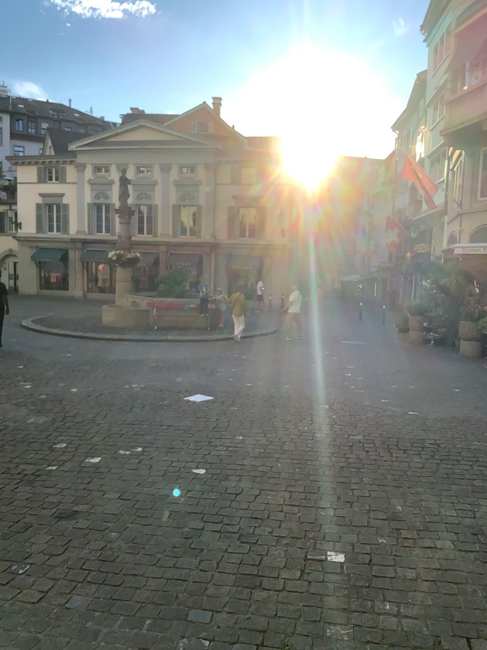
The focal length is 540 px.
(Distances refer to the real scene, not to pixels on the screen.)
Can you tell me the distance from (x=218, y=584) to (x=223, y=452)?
1894 mm

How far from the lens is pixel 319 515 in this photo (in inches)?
126

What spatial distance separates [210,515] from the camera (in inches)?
125

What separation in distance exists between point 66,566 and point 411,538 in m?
1.78

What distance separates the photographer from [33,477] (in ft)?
12.4

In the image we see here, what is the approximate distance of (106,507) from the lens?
3268mm

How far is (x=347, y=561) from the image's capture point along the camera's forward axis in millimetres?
2672

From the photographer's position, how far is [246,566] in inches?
103

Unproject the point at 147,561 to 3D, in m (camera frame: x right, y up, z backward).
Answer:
(-0.47, -1.19, -2.65)

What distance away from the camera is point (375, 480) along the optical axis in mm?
3768

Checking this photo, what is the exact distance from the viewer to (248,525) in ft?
9.98

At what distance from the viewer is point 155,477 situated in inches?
148

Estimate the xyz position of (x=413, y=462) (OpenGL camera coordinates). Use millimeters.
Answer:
(1298, -1094, -4129)

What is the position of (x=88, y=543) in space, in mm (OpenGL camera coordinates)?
(-800, -1172, -2828)
